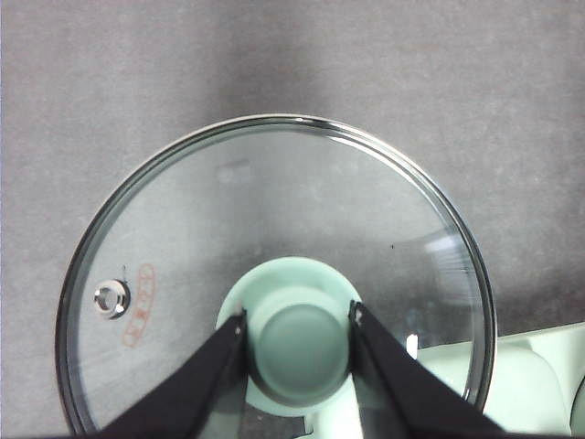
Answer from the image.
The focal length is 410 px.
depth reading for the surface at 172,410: 74mm
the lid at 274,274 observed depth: 120mm
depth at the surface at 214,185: 175mm
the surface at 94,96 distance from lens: 382mm
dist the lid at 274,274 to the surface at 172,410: 52mm
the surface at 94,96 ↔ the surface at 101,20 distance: 79mm
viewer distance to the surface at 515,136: 409mm
